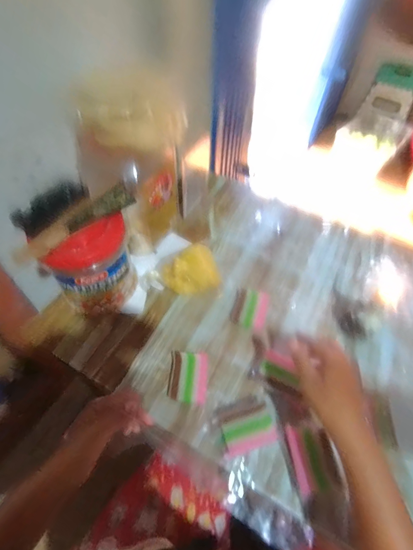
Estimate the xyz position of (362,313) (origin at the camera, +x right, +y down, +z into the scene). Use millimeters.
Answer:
(262, 65, 516)

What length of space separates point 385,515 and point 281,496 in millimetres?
151

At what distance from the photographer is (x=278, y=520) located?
1.284 feet

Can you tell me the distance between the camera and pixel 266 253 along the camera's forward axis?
67.8cm

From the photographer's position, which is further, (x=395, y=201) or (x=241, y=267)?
(x=395, y=201)

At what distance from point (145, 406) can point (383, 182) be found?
85.75 inches

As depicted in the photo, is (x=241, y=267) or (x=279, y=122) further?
(x=279, y=122)

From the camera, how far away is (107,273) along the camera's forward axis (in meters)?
0.501

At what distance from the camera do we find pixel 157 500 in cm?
51.0

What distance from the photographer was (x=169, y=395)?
476mm

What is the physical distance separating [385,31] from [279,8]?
682mm

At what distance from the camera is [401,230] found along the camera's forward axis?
61.00 inches

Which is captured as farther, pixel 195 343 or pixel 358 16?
pixel 358 16

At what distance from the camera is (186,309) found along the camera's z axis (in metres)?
0.580

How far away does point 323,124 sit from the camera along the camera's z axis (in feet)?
8.037

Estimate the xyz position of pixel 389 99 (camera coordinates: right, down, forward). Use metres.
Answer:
(1.290, -1.243, 2.199)

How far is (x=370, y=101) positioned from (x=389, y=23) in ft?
1.488

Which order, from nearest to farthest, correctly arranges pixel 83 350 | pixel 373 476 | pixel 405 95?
pixel 373 476, pixel 83 350, pixel 405 95

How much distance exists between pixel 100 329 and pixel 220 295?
0.744 feet

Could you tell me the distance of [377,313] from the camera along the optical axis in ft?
1.653

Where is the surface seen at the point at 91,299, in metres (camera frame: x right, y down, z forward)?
(-0.199, 0.043, 0.529)

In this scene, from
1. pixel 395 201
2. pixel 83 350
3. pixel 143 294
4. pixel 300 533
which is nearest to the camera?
pixel 300 533

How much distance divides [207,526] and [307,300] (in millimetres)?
430
